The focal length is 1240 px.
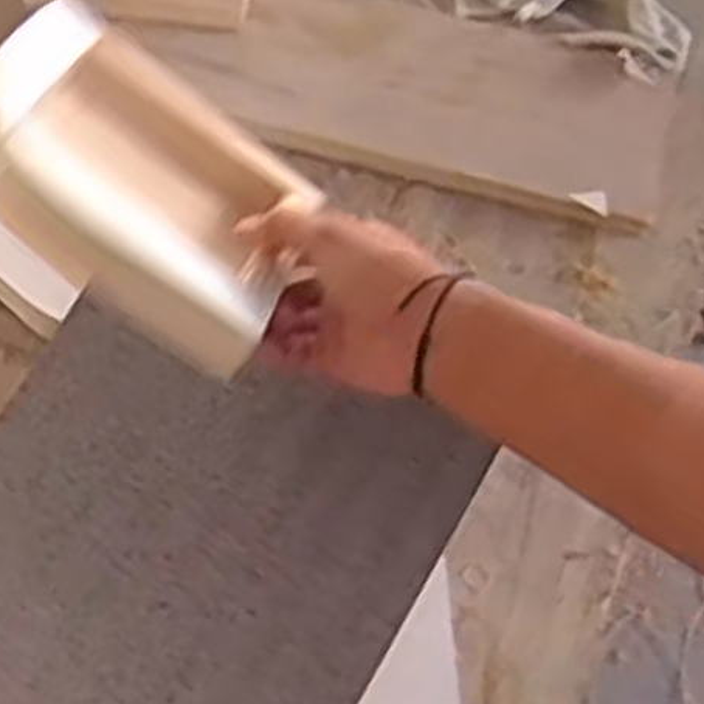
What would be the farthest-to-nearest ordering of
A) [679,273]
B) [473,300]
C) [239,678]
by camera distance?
[679,273] → [239,678] → [473,300]

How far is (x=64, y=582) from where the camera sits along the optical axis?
2.121 feet

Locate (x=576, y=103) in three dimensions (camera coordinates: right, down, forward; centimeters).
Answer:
(14.7, -16.4, 84.5)

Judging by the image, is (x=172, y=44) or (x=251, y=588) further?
(x=172, y=44)

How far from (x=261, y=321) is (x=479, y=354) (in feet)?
0.338

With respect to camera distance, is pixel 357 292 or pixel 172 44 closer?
pixel 357 292

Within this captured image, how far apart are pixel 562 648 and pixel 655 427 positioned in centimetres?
20.4

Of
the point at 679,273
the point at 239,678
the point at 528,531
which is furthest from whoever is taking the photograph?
the point at 679,273

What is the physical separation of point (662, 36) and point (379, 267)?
404 mm

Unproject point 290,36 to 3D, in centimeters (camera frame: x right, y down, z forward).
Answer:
(-4.3, -21.5, 85.8)

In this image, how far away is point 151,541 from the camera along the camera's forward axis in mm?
661

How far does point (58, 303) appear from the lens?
72.3 cm

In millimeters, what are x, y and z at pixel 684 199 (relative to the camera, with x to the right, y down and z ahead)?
(215, -98, 835)

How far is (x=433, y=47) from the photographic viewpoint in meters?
0.870

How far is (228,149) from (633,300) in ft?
0.941

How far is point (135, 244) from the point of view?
0.562 meters

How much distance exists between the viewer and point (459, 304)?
558 millimetres

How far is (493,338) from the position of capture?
21.76 inches

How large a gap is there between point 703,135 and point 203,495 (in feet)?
1.436

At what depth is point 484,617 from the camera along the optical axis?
26.74 inches

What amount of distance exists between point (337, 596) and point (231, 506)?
75mm

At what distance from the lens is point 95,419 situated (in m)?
0.691

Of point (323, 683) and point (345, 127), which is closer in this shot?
point (323, 683)
